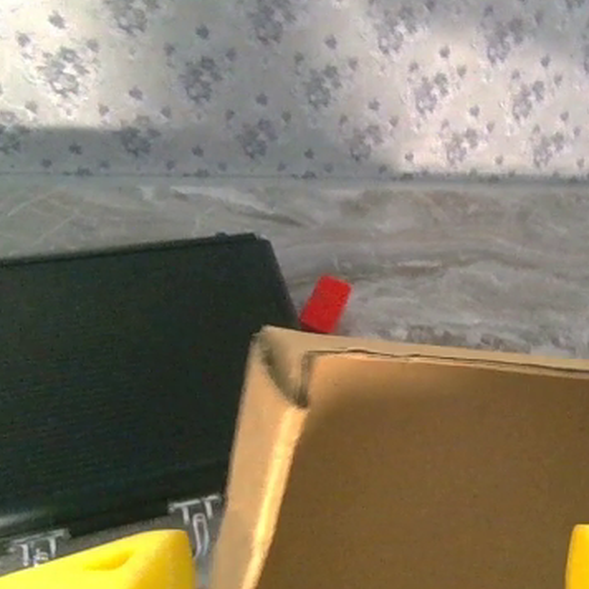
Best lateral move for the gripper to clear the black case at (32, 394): right.
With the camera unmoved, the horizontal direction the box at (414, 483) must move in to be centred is left.
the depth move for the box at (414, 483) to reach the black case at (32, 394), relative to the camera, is farther
